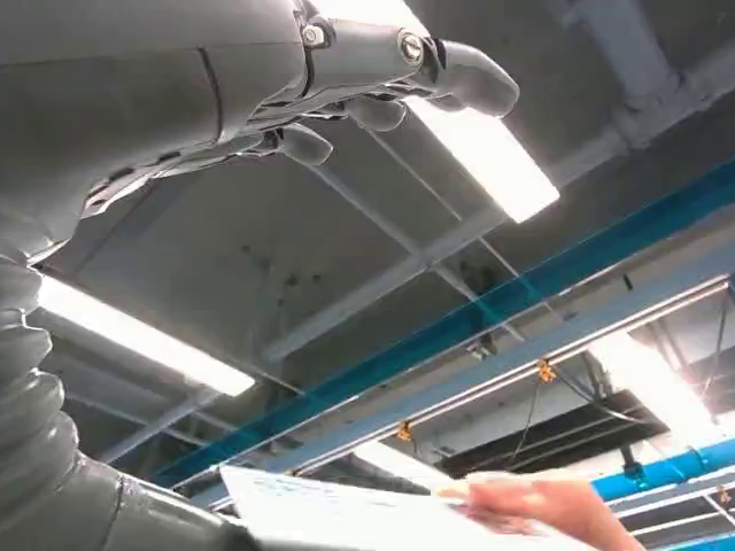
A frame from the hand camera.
the spot at pixel (x=678, y=408) depth from viewpoint: 2.6 metres
the spot at pixel (x=650, y=233) depth estimate: 2.0 metres
the spot at pixel (x=665, y=227) distance to camera: 2.0 metres
which farther the spot at pixel (x=396, y=464) vs the spot at pixel (x=492, y=177): the spot at pixel (x=396, y=464)
depth of the spot at pixel (x=89, y=386): 3.3 metres
the spot at pixel (x=595, y=328) depth value: 2.3 metres
